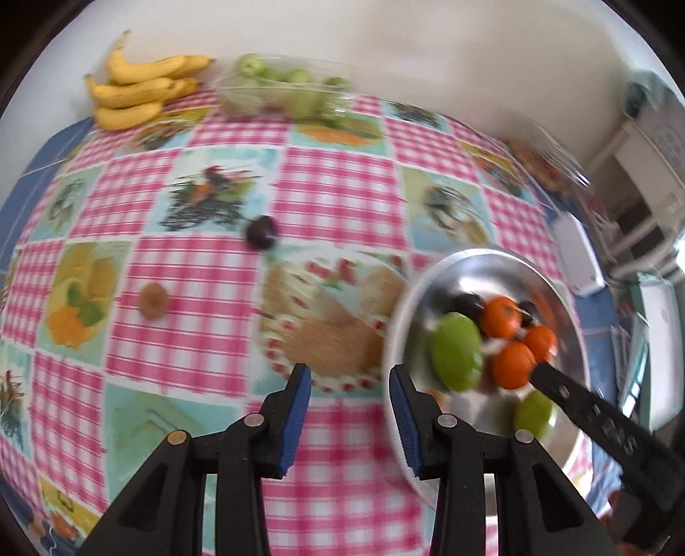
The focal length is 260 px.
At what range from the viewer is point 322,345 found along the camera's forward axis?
0.172m

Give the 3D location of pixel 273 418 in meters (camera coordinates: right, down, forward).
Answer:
(-0.022, 0.043, 0.071)

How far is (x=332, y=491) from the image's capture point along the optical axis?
126 millimetres

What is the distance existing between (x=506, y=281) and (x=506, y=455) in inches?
7.77

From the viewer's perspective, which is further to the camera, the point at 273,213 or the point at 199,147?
the point at 199,147

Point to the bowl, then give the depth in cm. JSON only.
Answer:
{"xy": [432, 277], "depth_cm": 17.6}

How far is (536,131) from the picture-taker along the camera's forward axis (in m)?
0.308

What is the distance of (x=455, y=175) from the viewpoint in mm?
288

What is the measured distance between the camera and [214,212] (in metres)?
0.205

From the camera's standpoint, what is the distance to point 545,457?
45 millimetres

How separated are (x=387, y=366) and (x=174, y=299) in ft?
0.514

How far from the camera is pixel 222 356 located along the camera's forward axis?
15.6 centimetres

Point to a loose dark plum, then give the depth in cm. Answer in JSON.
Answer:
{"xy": [261, 231], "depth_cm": 18.3}

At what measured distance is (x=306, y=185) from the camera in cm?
23.4

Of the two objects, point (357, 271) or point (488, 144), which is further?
point (488, 144)

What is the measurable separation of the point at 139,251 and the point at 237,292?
106 millimetres

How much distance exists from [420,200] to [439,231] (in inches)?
1.57

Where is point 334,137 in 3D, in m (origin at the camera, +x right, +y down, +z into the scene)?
(-0.010, -0.165, 0.276)

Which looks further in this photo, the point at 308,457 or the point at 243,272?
the point at 243,272

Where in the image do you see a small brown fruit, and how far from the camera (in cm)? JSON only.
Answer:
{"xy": [153, 301], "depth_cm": 14.4}
